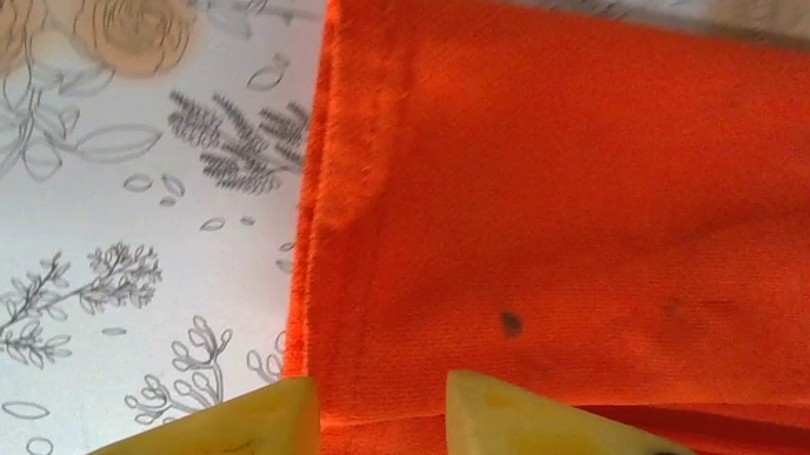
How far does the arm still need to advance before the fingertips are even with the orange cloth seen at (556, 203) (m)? Estimated 0.054 m.
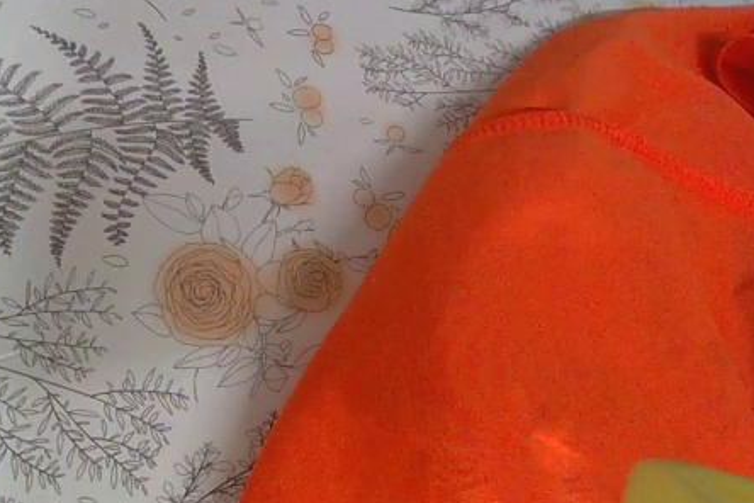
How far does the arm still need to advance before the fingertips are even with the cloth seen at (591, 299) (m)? Estimated 0.130 m.
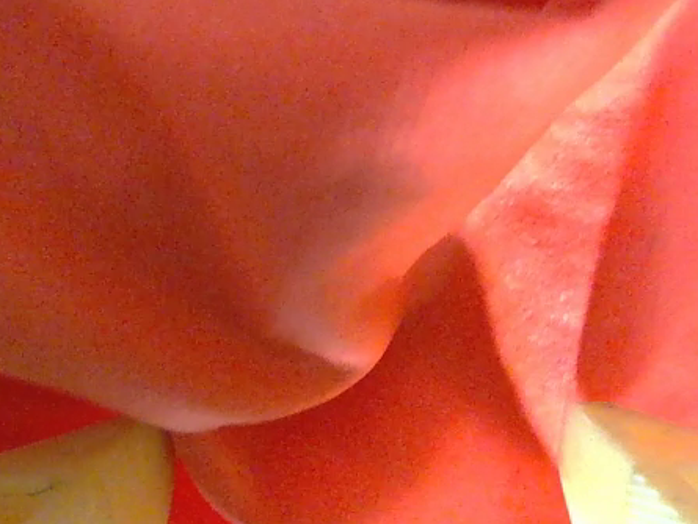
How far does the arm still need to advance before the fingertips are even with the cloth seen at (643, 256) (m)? Estimated 0.014 m.
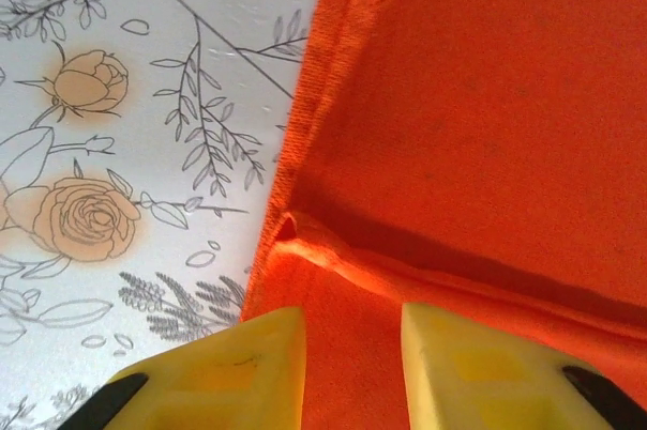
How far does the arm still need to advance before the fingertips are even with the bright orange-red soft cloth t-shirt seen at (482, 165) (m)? Estimated 0.061 m.
